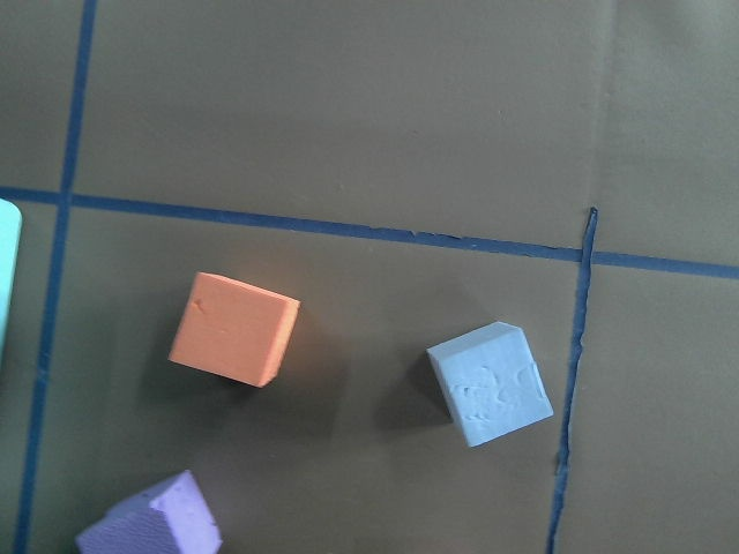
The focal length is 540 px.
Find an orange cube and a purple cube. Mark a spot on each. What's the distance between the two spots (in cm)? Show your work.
Orange cube: pixel (237, 323), depth: about 35.1 cm
Purple cube: pixel (165, 519), depth: about 34.7 cm
Gap across the image: about 13.5 cm
Depth gap = 35.1 - 34.7 = 0.4 cm
Straight-line distance = sqrt(gap across the image^2 + depth gap^2) = sqrt(13.5^2 + 0.4^2) = 13.5 cm
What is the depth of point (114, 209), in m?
0.406
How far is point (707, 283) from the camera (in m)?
0.416
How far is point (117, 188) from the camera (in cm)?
40.7
